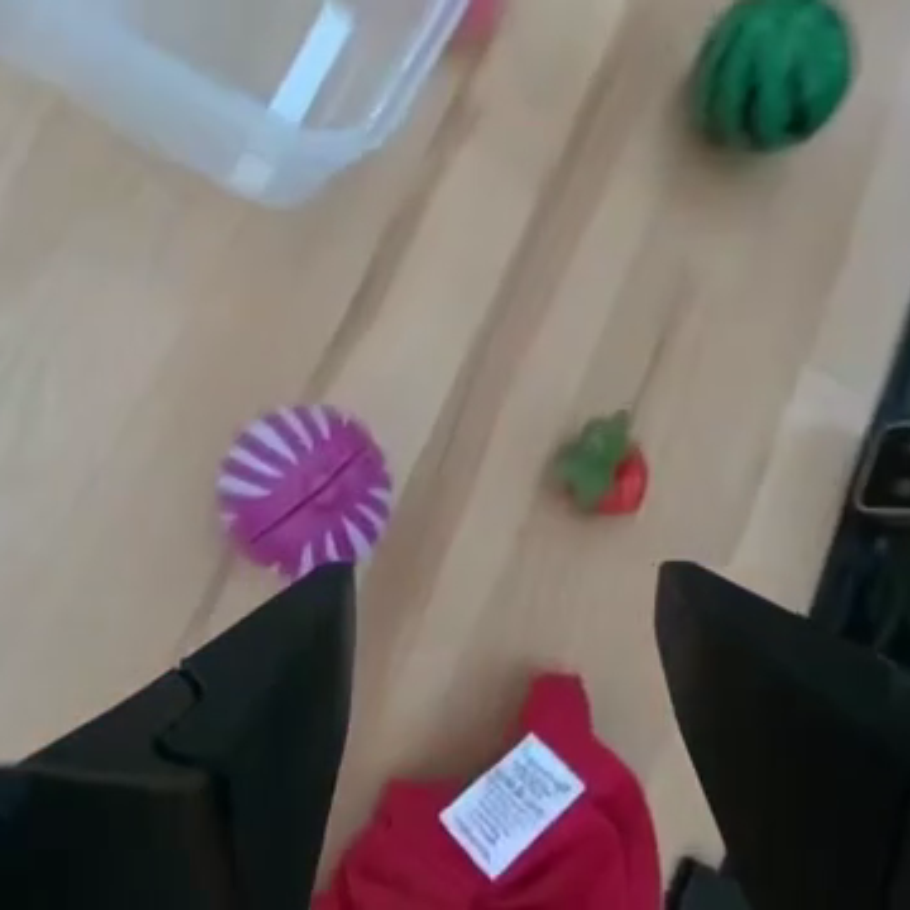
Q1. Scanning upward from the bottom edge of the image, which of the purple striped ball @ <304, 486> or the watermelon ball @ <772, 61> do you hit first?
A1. the purple striped ball

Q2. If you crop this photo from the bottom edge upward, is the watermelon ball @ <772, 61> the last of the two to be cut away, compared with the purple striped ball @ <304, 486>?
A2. yes

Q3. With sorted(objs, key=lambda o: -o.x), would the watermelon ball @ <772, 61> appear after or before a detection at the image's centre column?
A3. before

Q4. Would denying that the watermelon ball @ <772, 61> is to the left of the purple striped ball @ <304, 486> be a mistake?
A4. no

